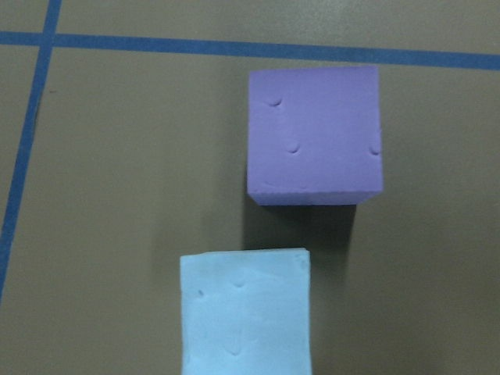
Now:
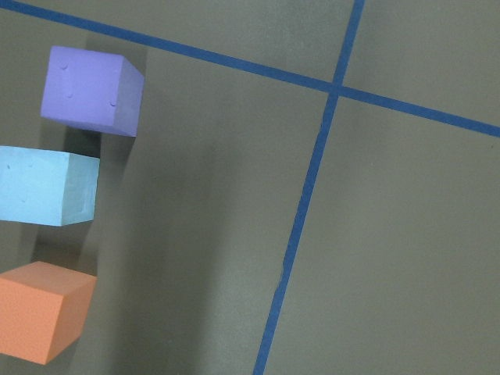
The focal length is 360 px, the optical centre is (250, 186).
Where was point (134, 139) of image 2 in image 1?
[356, 208]
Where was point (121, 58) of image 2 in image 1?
[375, 70]
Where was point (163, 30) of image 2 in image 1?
[368, 37]
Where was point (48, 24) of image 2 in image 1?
[194, 59]
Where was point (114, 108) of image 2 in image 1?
[378, 159]
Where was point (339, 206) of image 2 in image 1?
out of view
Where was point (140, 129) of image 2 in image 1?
hidden
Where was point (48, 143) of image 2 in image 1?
[218, 235]
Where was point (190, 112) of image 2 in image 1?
[438, 152]
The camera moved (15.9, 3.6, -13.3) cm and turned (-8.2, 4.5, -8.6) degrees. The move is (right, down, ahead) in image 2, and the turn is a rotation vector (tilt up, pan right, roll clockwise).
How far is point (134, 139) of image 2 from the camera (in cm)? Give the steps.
Same point in image 1: (356, 208)
Lens distortion: small
Without the rotation = (356, 208) rotated by (8.2, -4.5, 8.6) degrees = (325, 170)
Disparity in x = 325 − 134 = 191 px
Pixels from centre = 325 − 250 = 75 px
Depth = (focal length × move right − pixels from centre × move ahead) / disparity = (360 × 15.9 − 75 × (-13.3)) / 191 = (5724 − (-997.5)) / 191 = 6721.5 / 191 = 35.2 cm
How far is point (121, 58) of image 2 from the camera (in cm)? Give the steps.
Same point in image 1: (375, 70)
Lens distortion: small
Without the rotation = (375, 70) rotated by (8.2, -4.5, 8.6) degrees = (370, 33)
Disparity in x = 370 − 121 = 249 px
Pixels from centre = 370 − 250 = 120 px
Depth = (focal length × move right − pixels from centre × move ahead) / disparity = (360 × 15.9 − 120 × (-13.3)) / 249 = (5724 − (-1596)) / 249 = 7320 / 249 = 29.4 cm
